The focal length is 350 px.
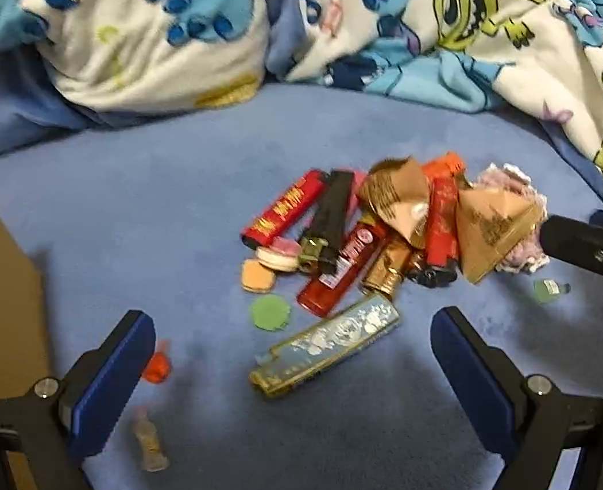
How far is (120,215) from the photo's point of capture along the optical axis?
235 mm

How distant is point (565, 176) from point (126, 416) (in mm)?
356

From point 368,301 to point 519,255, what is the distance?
0.326 ft

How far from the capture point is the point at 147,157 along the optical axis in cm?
28.4

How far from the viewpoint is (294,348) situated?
15.9 centimetres

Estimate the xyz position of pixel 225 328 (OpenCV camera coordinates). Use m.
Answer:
(-0.039, 0.043, 0.177)

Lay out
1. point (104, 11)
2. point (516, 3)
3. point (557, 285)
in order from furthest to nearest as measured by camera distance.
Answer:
point (516, 3) > point (104, 11) > point (557, 285)

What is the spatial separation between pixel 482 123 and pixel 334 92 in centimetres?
15.8

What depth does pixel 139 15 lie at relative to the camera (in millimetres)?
253

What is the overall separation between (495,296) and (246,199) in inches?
6.83

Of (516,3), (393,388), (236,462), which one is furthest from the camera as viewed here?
(516,3)

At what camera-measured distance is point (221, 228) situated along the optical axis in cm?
22.4

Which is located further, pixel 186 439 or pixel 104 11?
pixel 104 11

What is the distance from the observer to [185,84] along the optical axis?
30.3 cm

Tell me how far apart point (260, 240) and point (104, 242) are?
113 millimetres

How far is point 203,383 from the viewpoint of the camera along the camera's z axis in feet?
0.512

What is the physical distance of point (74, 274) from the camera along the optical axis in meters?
0.199

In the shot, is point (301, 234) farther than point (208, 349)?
Yes

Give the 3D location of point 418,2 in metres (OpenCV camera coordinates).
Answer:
(0.138, -0.273, 0.318)

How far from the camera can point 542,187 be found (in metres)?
0.234

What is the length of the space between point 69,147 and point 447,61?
1.400 feet

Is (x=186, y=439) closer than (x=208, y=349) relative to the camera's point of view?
Yes

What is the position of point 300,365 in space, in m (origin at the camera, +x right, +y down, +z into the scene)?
(0.000, 0.055, 0.154)
